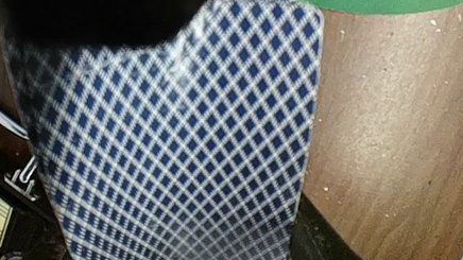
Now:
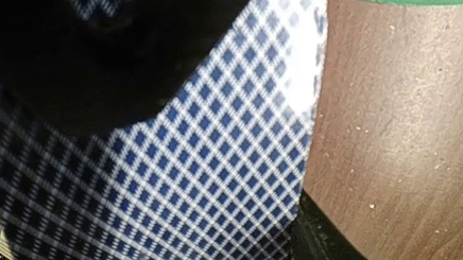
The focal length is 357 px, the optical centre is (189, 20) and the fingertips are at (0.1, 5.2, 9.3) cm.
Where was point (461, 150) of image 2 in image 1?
[405, 141]
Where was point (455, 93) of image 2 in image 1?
[398, 90]
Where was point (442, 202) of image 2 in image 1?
[390, 188]
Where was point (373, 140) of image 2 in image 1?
[325, 128]
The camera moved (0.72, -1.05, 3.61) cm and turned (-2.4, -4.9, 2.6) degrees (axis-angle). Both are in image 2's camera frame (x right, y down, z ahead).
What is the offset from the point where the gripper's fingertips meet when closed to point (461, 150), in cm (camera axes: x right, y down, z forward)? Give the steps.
Same point in image 1: (405, 141)
Lens distortion: too large to triangulate
Estimated depth ≈ 17.1 cm
Right of the camera ≈ 17.2 cm
Down from the camera ≈ 8.2 cm
From the fingertips = (right, down, depth) − fingertips = (17.2, 8.2, 17.1) − (0.1, 5.2, 9.3) = (17.1, 3.0, 7.8) cm
Would closing now pinch that exact spot? no
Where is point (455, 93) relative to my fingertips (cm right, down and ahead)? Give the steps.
Same point in image 1: (398, 90)
Lens distortion: too large to triangulate
Estimated depth ≈ 17.1 cm
Right of the camera ≈ 15.9 cm
Down from the camera ≈ 4.4 cm
From the fingertips = (right, down, depth) − fingertips = (15.9, 4.4, 17.1) − (0.1, 5.2, 9.3) = (15.8, -0.8, 7.8) cm
Would closing now pinch that exact spot? no
